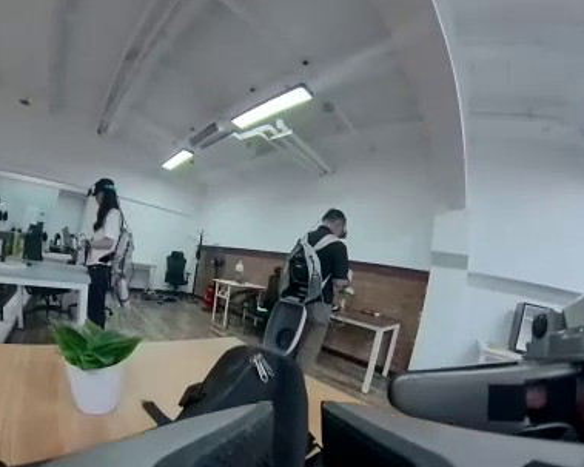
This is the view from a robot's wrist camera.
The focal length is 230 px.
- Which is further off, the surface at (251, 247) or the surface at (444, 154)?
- The surface at (251, 247)
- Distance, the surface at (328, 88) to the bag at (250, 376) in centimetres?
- ~312 cm
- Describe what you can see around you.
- You are in a bright room with white walls, a wooden floor and long ceiling lights. Two people wearing backpacks stand near white tables, and a wooden table close to you holds a potted plant and a black bag. There are also office chairs and a coat stand farther back.
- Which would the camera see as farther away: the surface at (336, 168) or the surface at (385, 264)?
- The surface at (336, 168)
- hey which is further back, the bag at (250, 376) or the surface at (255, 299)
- The surface at (255, 299)
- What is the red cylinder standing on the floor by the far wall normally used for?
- It looks like a fire extinguisher, which is used for putting out small fires.
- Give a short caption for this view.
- Two people with backpacks in an office workspace
